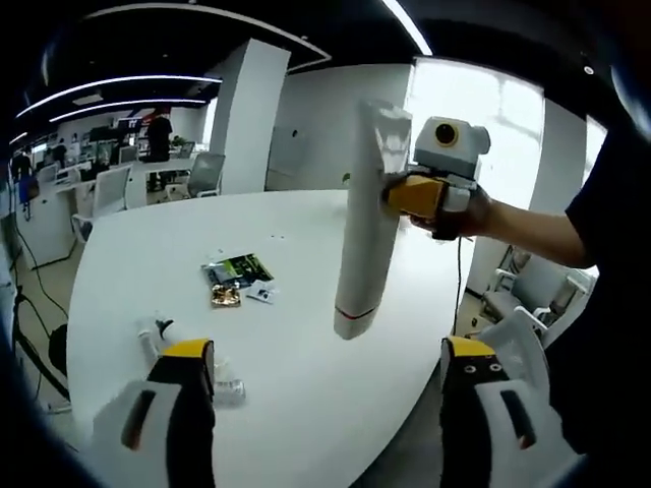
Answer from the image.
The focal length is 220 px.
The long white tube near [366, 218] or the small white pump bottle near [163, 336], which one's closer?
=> The long white tube
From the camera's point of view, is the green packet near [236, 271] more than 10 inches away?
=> Yes
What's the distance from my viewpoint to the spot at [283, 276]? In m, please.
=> 0.528 meters
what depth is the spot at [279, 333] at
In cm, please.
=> 35.9 centimeters
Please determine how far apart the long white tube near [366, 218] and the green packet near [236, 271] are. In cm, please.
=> 45.0 centimeters
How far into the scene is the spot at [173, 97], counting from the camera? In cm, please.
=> 349.2 centimeters
